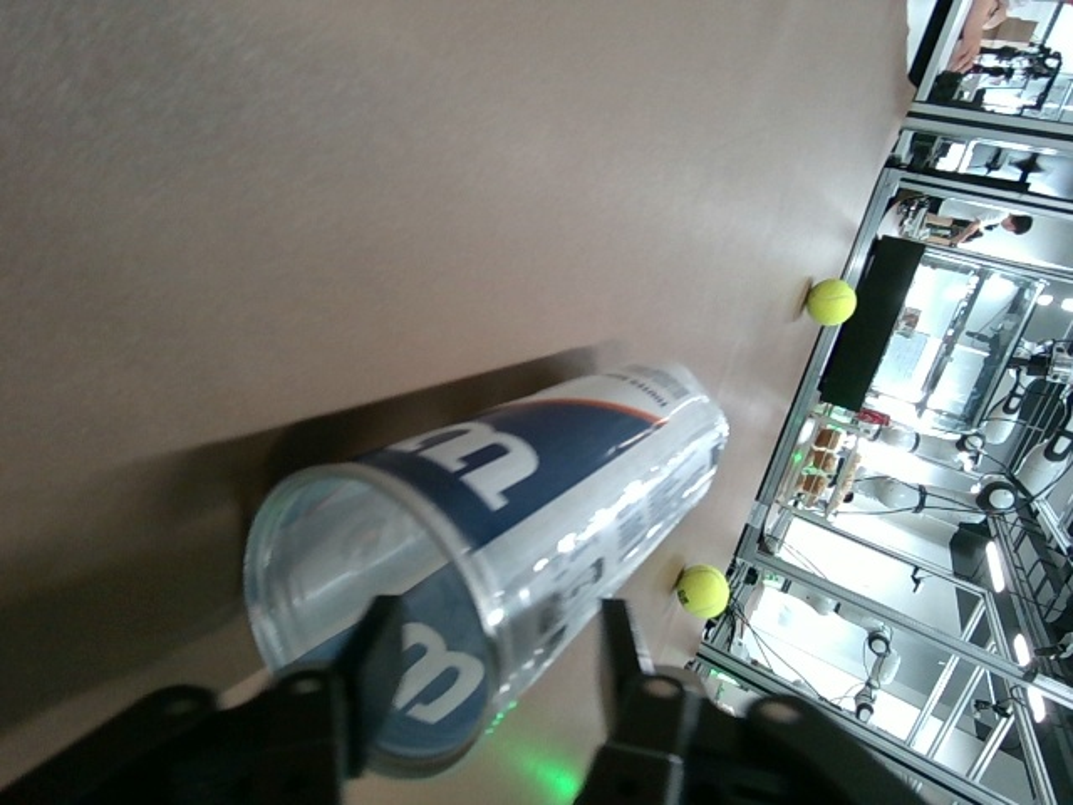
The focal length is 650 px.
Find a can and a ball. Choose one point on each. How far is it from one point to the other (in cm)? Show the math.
Can: at (508, 519), depth ≈ 15.3 cm
Ball: at (832, 297), depth ≈ 95.4 cm
Gap in the image plane ≈ 47.6 cm
Depth gap = 95.4 - 15.3 = 80.1 cm
Total distance = √(gap in the image plane² + depth gap²) = √(47.6² + 80.1²) = 93.2 cm
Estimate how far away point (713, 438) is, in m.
0.278
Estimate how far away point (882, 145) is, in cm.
111.6
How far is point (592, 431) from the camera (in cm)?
20.4
